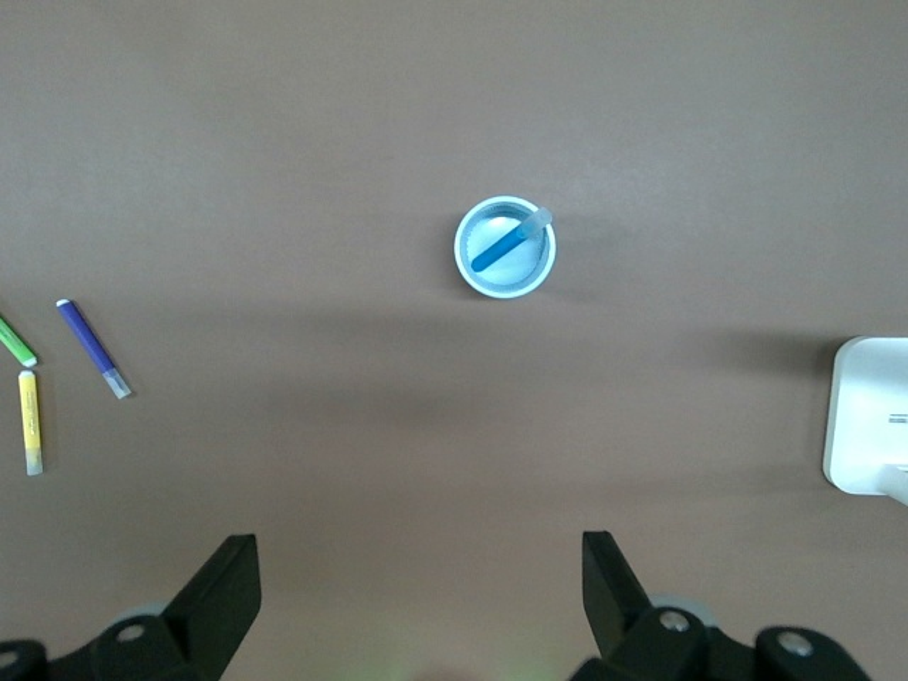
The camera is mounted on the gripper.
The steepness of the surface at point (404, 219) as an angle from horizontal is 0 deg.
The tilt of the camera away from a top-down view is 13 deg.
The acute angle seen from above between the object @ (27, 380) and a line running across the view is 84 deg.
